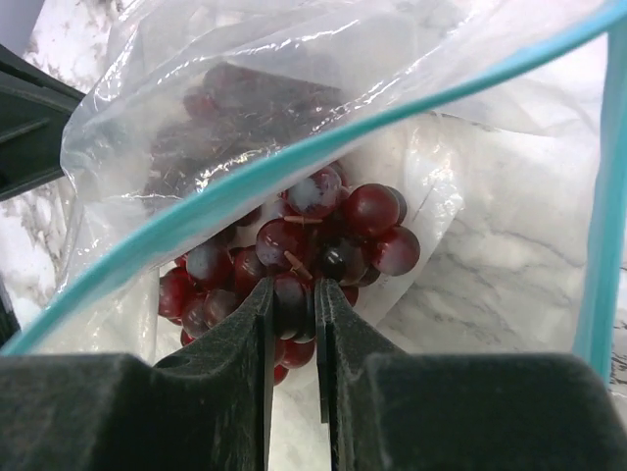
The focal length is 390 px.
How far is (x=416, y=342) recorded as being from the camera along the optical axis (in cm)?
18.0

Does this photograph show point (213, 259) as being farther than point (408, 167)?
No

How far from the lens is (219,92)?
161 millimetres

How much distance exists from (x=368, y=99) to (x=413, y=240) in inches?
2.97

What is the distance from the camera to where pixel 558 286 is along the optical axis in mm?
153

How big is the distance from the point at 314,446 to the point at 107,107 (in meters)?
0.192

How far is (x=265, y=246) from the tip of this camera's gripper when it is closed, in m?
0.020

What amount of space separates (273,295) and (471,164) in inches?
4.41

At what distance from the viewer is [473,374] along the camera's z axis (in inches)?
1.31

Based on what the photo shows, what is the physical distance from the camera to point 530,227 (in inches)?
6.32

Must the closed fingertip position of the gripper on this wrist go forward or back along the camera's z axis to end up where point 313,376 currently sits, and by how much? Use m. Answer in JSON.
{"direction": "forward", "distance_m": 0.057}

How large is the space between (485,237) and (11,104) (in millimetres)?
214

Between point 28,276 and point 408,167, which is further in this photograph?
point 28,276

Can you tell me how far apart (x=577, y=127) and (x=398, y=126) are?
77 mm

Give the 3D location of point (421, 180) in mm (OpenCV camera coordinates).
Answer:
(52, -28, 188)

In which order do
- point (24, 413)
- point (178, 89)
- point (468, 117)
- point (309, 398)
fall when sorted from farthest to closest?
point (309, 398) > point (468, 117) > point (178, 89) > point (24, 413)

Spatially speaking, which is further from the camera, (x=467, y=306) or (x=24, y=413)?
(x=467, y=306)

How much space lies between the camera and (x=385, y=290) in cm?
19.1

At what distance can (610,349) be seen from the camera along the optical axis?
0.142m

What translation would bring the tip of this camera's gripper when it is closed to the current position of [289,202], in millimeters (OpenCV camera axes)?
(-4, -32, 7)

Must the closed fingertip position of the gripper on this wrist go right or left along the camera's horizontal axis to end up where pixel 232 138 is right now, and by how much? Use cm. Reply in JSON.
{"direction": "left", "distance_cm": 2.8}

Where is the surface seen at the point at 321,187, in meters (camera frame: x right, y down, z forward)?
(0.003, -0.020, 0.153)

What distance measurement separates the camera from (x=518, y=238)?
163mm

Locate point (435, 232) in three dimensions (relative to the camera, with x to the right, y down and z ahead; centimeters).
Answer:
(5.7, -0.2, 18.2)

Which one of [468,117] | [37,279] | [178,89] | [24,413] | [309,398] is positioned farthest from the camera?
[37,279]

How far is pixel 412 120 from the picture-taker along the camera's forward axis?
0.193m

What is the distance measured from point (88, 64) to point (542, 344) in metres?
0.451
